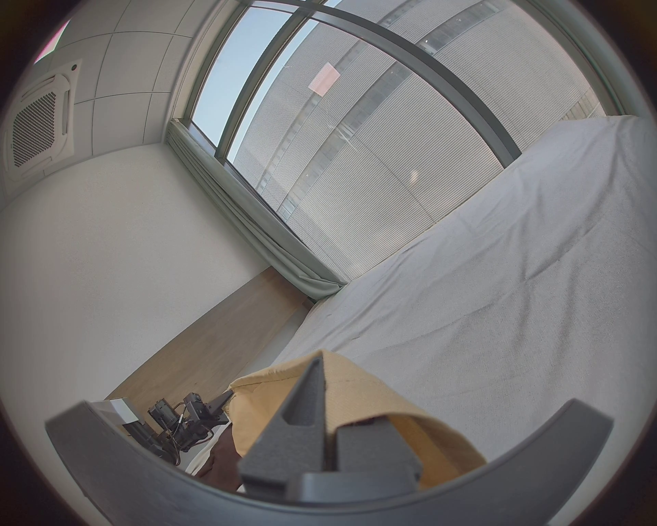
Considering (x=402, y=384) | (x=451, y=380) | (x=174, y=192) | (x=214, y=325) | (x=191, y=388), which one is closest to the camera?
(x=451, y=380)

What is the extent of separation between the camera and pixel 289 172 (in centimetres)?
120.5

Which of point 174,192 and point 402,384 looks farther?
point 174,192

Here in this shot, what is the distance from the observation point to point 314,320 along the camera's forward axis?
40.36 inches

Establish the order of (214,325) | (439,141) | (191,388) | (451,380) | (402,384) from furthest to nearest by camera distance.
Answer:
(214,325) > (439,141) > (191,388) > (402,384) > (451,380)

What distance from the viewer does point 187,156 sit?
1.25 meters

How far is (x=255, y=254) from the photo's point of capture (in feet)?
4.67

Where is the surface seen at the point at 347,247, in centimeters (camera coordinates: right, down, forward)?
(14.1, -11.3, 127.0)

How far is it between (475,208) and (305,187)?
1042 mm

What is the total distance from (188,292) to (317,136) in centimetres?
129.6

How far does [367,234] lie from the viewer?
3.836 feet

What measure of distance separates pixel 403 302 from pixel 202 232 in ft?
4.74

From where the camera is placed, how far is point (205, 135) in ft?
4.58

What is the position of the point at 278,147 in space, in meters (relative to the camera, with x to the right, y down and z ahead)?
(-0.372, -0.861, 1.153)

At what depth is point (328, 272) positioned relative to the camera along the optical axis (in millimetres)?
1251

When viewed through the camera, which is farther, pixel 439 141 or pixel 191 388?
pixel 439 141

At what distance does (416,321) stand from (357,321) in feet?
0.89

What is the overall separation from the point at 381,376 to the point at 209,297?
43.68 inches

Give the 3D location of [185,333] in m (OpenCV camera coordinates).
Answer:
(-0.784, 0.387, 0.769)

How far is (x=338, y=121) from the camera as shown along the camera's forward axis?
3.019 ft

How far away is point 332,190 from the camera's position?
1.14 m

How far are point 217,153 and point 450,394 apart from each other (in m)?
2.06

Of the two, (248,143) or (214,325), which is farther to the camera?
(248,143)
